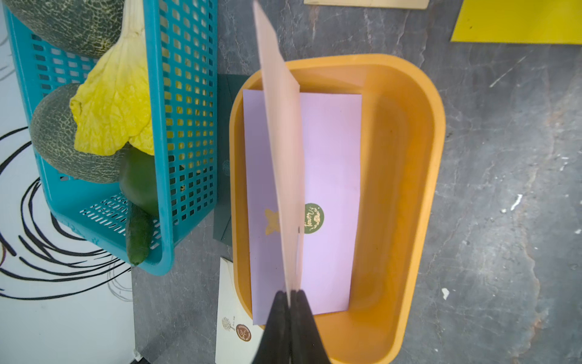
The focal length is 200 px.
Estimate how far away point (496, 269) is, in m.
0.18
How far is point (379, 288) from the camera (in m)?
0.22
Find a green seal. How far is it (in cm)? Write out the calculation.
Position in the image: (314, 213)
Edge pixels: (314, 203), (314, 232)
Size in the image = 232 - 203 = 29 px
Real size ~ 2.4 cm
Distance = focal length * real size / size in the image = 200 * 2.4 / 29 = 16.6 cm
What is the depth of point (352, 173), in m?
0.18
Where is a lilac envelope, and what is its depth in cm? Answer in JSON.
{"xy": [330, 111], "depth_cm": 16.6}
